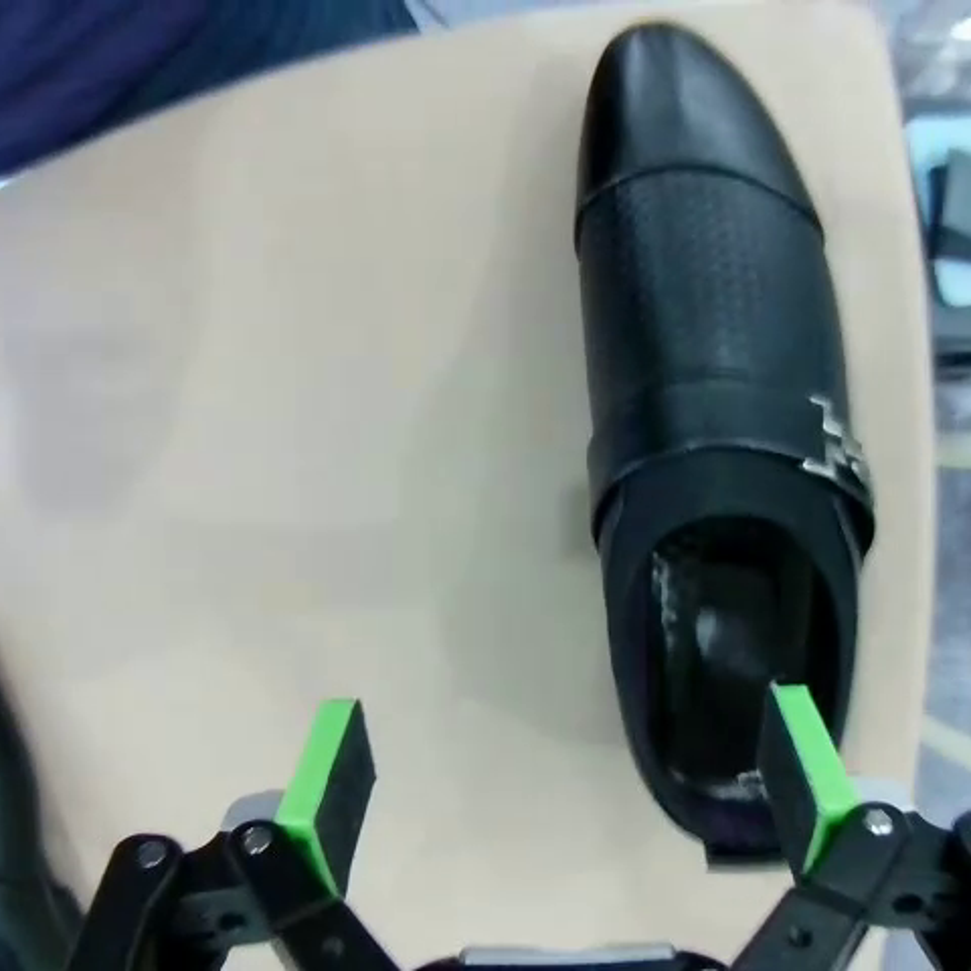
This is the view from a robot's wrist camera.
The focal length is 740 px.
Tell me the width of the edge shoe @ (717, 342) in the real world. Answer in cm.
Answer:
7.4 cm
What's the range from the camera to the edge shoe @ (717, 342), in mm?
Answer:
191 mm
